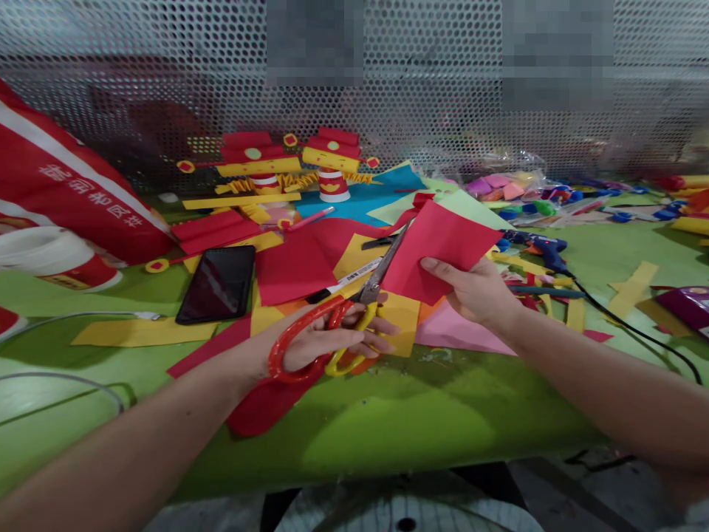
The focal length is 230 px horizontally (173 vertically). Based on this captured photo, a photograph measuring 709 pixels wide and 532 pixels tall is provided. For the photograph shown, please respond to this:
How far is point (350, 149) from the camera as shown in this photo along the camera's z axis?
0.448 metres

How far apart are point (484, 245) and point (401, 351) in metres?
0.164

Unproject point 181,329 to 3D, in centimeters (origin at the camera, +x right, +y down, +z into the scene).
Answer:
(-20.4, 10.0, 28.8)

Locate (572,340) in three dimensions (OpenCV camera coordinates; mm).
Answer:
(179, 81, 177)

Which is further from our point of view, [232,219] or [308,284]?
[232,219]

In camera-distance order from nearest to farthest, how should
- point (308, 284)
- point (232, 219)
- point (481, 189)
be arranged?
1. point (308, 284)
2. point (232, 219)
3. point (481, 189)

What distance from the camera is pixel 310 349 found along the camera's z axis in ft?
0.560

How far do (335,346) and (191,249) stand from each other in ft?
1.123

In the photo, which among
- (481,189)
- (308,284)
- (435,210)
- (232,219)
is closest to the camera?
(435,210)

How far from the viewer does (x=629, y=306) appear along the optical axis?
28.8 centimetres

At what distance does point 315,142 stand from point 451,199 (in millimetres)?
292

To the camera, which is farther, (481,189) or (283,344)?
(481,189)

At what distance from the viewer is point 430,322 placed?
0.900 feet

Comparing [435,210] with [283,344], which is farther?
[435,210]

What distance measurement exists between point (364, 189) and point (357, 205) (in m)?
0.082

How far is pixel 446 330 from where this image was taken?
267 millimetres

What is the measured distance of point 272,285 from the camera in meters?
0.335

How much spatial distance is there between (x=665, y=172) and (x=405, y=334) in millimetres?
981

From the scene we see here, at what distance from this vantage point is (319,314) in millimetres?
173

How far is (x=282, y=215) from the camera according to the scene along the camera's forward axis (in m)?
0.509

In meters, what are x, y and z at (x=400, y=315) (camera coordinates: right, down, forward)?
(0.057, 0.081, 0.279)

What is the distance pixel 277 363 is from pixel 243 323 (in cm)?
15.0

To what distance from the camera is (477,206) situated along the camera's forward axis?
1.392ft
